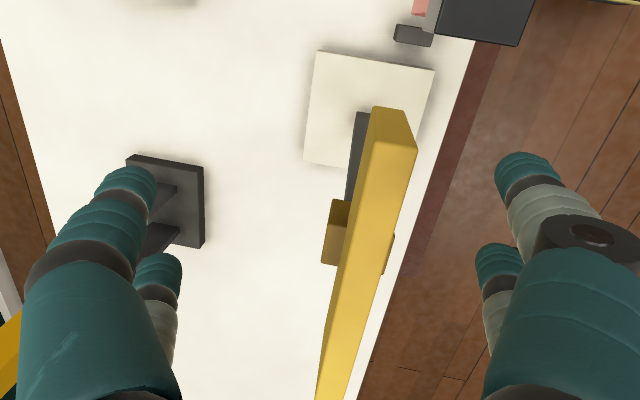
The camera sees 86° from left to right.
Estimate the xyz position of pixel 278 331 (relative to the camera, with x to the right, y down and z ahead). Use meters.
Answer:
(-0.103, 0.328, 0.855)

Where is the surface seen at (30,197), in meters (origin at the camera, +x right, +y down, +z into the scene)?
(-1.507, -0.013, 1.786)

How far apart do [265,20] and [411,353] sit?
77.26 inches

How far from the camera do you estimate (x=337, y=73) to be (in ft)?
1.712

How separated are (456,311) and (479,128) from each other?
38.50 inches

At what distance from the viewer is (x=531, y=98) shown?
126.7cm

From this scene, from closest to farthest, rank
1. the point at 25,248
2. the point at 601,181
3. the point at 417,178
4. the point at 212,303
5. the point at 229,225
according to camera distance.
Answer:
the point at 417,178 → the point at 229,225 → the point at 212,303 → the point at 601,181 → the point at 25,248

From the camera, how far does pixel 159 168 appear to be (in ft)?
2.100

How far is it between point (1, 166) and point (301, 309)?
6.049 ft

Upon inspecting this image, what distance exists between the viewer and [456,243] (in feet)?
5.246

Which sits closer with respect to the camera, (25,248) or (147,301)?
(147,301)

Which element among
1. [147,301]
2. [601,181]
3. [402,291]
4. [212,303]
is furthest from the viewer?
[402,291]

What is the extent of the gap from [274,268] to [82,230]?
698 millimetres

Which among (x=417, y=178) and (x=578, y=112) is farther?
(x=578, y=112)

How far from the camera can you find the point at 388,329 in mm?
1915

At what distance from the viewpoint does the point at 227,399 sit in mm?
1024

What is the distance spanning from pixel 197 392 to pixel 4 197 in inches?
63.95

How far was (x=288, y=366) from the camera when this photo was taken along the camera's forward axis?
3.002ft

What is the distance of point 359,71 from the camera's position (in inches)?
20.34

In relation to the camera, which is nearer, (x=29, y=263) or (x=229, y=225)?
(x=229, y=225)

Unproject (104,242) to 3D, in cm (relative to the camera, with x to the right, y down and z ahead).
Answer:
(-4.9, 1.0, 7.7)

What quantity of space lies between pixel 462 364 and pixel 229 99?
6.658 ft

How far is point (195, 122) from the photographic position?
62.0 centimetres
